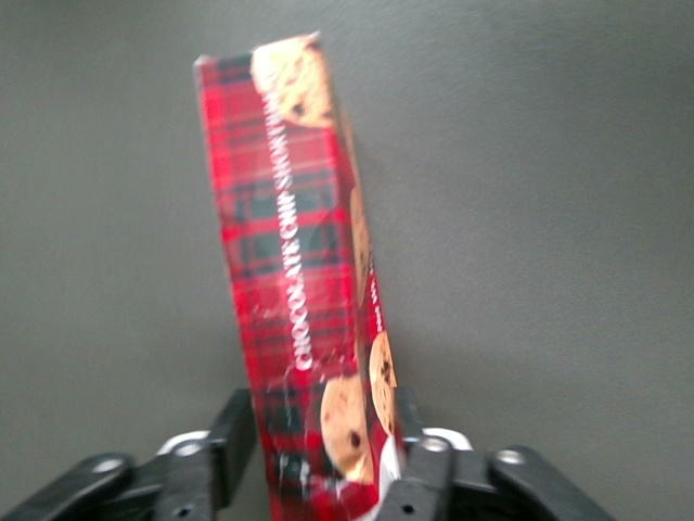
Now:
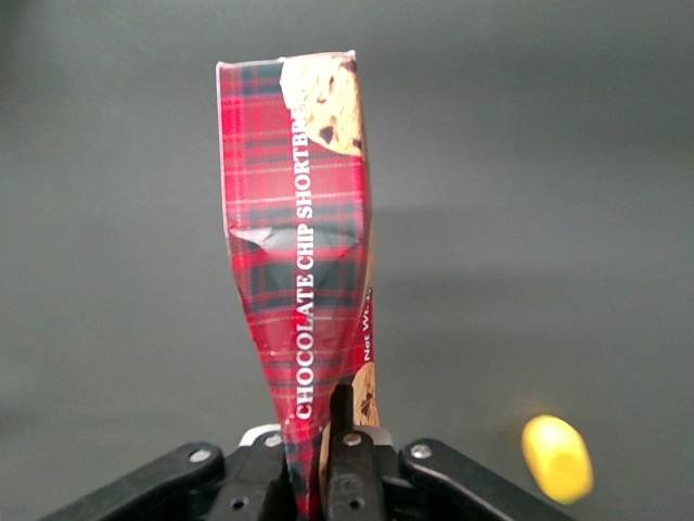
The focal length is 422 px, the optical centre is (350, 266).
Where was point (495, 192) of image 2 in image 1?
out of view
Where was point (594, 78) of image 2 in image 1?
out of view
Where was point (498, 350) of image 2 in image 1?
out of view
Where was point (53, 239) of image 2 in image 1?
[60, 205]
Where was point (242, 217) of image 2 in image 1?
moved
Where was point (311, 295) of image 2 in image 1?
moved
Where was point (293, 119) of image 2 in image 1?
moved
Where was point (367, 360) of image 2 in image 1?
moved
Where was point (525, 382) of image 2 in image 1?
out of view
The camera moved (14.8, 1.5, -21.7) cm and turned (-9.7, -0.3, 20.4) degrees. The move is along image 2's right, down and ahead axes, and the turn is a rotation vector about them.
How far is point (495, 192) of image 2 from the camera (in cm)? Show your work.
Same point in image 1: out of view, so can't triangulate
Depth ≈ 40.9 cm
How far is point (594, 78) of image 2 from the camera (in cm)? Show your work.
Same point in image 1: out of view, so can't triangulate
Depth ≈ 39.4 cm
